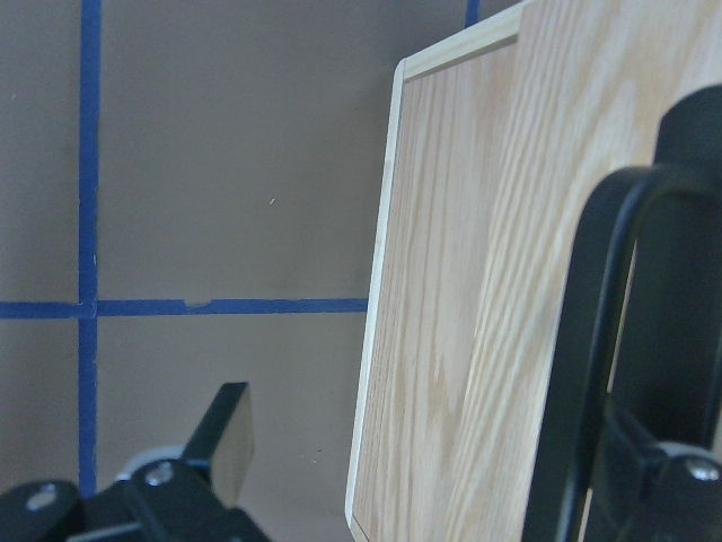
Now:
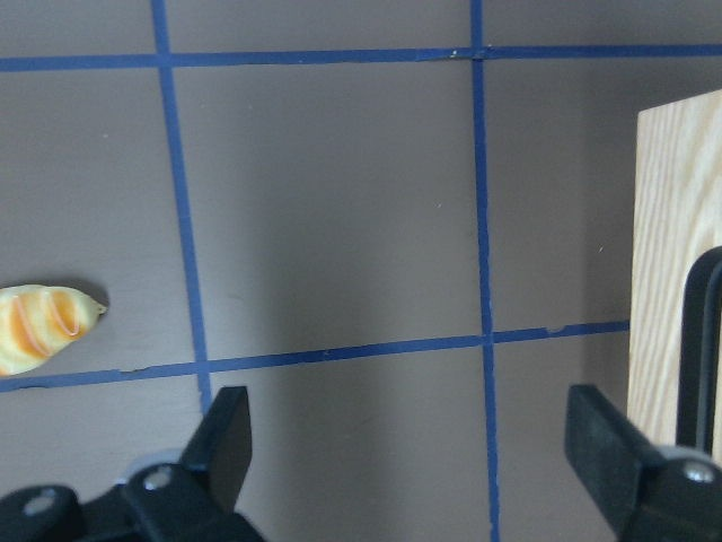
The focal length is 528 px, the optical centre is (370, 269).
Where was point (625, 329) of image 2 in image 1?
[298, 310]
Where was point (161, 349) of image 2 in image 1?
out of view
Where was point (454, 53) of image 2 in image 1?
out of view
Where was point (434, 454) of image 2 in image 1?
out of view
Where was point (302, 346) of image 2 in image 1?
out of view
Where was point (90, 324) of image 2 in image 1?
out of view
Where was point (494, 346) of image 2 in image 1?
[98, 320]
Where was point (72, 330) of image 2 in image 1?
out of view
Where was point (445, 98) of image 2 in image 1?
out of view
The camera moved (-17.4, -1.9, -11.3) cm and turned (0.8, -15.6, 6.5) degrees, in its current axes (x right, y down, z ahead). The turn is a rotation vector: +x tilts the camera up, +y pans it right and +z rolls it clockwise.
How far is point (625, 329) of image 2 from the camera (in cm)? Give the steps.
Same point in image 1: (298, 310)
Lens distortion: small
Without the rotation = (298, 310) rotated by (-0.8, 15.6, -6.5) degrees = (448, 317)
Disparity in x = 448 − 625 = -177 px
Pixels from centre = 448 − 370 = 78 px
Depth = (focal length × move right − pixels from centre × move ahead) ÷ disparity = (528 × (-17.4) − 78 × (-11.3)) ÷ (-177) = (-9187.2 − (-881.4)) ÷ (-177) = -8305.8 ÷ (-177) = 46.9 cm
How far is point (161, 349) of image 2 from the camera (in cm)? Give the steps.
Same point in image 1: out of view, so can't triangulate
Estimated depth ≈ 42.1 cm
